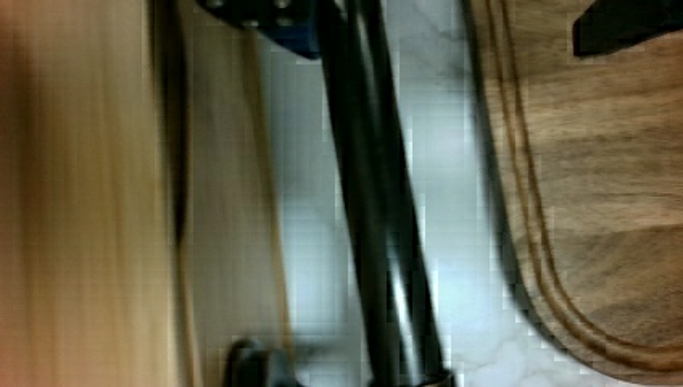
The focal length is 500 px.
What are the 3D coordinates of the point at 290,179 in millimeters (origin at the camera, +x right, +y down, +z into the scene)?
(-27, -4, 228)

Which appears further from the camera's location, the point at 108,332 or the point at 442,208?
the point at 442,208

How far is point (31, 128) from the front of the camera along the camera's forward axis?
0.104 metres

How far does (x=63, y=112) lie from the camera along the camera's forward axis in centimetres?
10.4

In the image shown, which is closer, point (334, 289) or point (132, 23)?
point (132, 23)

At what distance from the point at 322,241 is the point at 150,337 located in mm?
130

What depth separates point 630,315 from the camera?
204 millimetres

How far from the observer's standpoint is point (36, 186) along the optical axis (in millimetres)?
103

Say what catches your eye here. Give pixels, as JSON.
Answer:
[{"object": "handle", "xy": [379, 210]}]

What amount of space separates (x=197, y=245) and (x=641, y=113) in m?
0.193

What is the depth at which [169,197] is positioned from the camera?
0.104 meters

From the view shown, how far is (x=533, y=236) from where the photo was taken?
0.209m

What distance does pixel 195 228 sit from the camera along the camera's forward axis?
11.8 centimetres

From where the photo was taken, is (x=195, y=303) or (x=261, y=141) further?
(x=261, y=141)

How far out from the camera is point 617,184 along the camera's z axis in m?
0.210

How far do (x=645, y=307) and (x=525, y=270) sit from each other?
5.0cm

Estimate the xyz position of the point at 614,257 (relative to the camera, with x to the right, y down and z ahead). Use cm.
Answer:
(11.0, 2.9, 20.7)

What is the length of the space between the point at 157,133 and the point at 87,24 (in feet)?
0.092
